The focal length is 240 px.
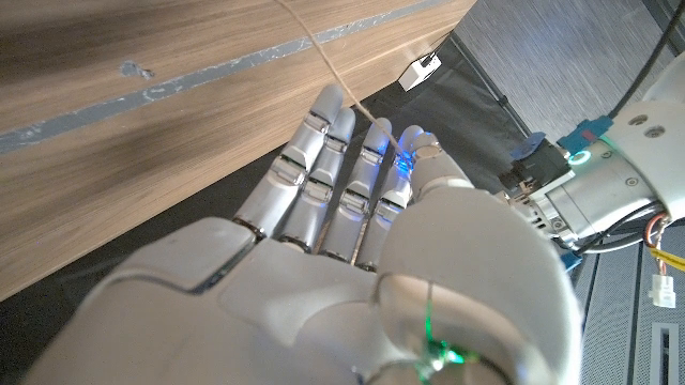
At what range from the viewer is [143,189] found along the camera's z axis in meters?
0.328

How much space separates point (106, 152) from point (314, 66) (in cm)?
27.4

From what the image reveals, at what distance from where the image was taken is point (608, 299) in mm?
1371

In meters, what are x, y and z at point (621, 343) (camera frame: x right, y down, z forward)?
(1.362, 0.656, 1.182)

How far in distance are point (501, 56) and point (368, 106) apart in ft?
5.332

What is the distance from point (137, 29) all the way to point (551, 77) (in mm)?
2177

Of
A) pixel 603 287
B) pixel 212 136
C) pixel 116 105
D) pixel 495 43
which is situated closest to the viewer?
pixel 116 105

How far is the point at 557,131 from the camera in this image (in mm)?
1705

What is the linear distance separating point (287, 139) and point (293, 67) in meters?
0.216

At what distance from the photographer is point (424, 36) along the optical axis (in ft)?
2.029

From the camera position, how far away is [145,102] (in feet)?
0.724

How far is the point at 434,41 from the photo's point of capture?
71.6 centimetres

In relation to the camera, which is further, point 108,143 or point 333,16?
point 333,16

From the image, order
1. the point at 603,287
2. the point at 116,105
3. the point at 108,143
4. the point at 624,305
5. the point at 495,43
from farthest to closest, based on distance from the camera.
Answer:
the point at 495,43
the point at 603,287
the point at 624,305
the point at 108,143
the point at 116,105

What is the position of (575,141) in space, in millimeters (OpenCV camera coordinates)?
(159, -38, 166)

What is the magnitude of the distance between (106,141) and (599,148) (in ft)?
1.336

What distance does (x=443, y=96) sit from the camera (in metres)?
0.843

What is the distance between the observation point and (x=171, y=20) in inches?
7.12

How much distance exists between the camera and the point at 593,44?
55.14 inches

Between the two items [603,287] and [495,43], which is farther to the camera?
[495,43]

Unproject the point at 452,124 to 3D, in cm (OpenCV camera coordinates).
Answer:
(36.1, -24.2, 81.5)

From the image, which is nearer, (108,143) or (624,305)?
(108,143)

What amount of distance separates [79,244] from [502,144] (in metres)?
1.106
